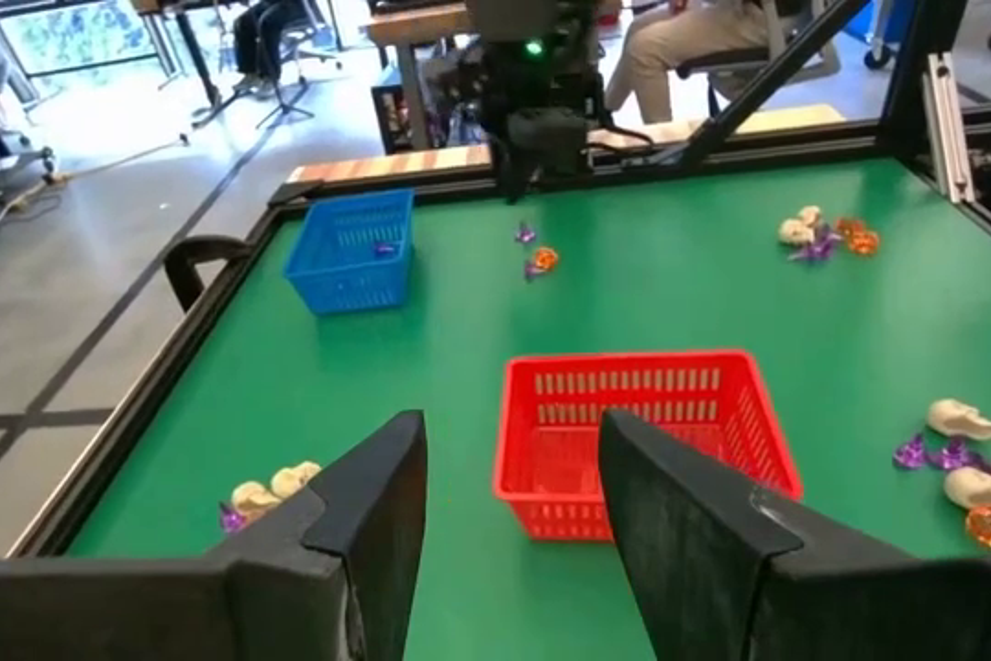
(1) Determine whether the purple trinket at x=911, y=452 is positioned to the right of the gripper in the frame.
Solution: Yes
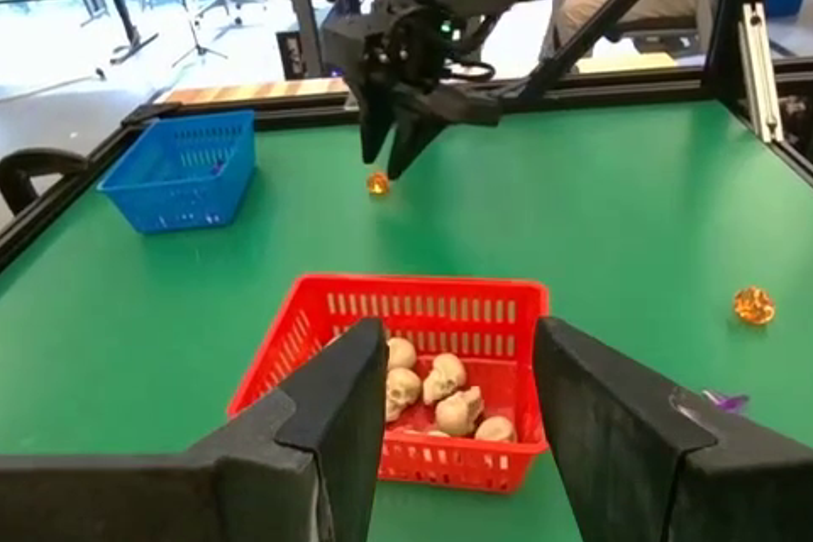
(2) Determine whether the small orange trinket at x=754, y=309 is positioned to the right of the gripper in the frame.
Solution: Yes
